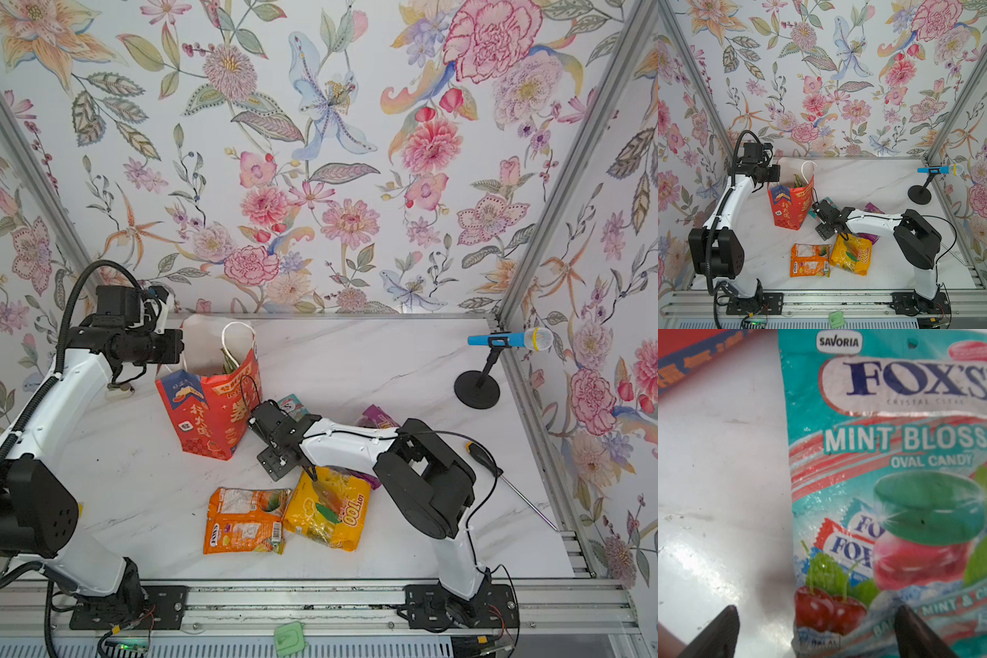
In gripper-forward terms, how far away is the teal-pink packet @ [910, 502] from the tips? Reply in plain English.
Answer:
The along-axis distance from the fingertips to the teal-pink packet @ [910, 502] works out to 0.018 m.
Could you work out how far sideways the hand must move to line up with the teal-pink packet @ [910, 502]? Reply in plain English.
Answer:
Measured sideways from the fingers, the position of the teal-pink packet @ [910, 502] is 0.040 m to the right.
